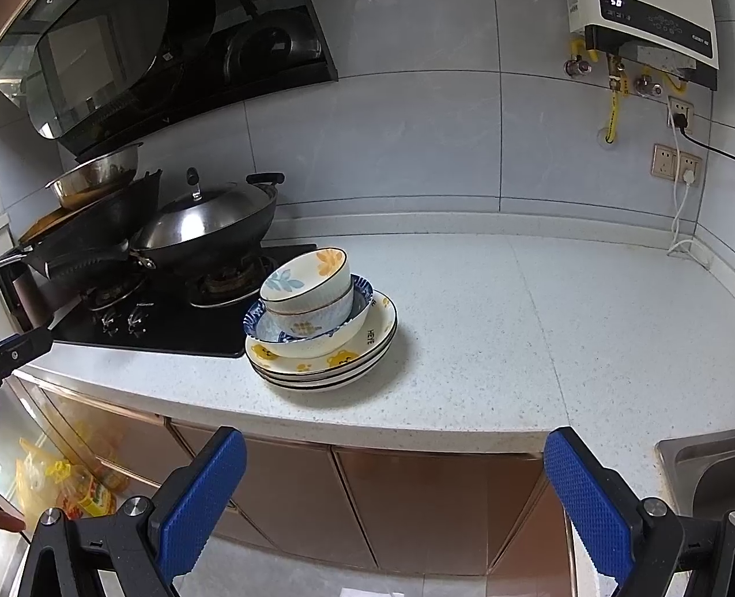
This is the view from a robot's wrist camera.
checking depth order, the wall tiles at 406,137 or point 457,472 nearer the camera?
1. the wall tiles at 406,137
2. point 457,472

2

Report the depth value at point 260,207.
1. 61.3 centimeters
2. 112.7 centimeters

1

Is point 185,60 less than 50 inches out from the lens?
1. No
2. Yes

2

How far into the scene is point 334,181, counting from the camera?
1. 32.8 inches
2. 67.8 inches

1

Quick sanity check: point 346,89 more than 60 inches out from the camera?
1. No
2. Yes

1

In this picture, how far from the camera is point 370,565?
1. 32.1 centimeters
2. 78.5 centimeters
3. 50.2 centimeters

2

